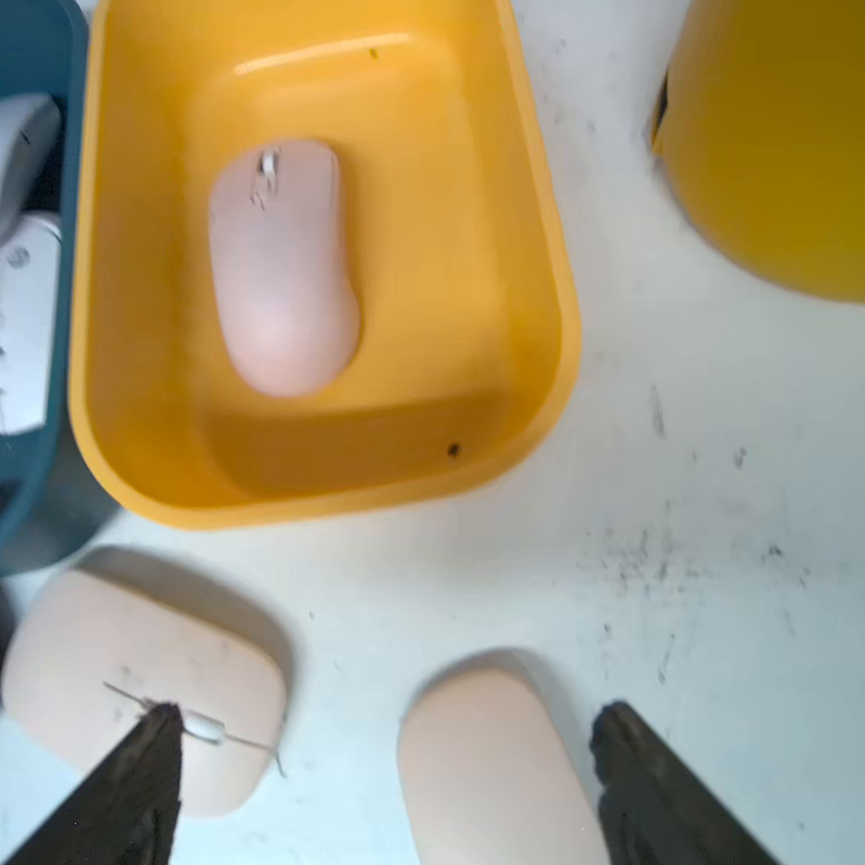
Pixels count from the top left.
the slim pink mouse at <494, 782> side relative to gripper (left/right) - right
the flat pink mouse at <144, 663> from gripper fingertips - 13.5 centimetres
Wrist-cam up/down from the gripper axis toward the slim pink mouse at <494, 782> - down
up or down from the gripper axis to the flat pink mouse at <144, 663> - down
